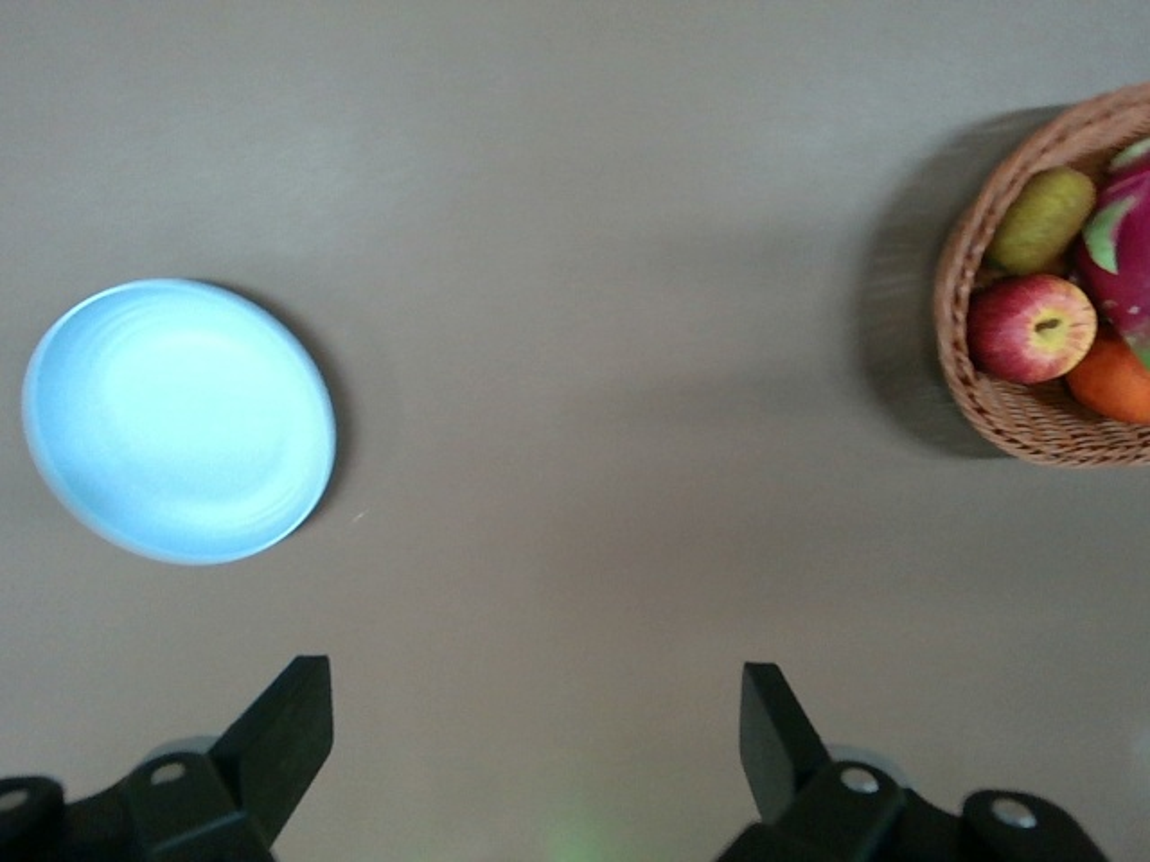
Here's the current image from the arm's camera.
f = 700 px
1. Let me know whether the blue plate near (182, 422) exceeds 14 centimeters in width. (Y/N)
Y
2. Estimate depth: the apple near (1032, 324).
43.1 centimeters
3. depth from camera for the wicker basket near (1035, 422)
48.5 centimeters
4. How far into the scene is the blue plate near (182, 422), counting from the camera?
48.1 centimeters
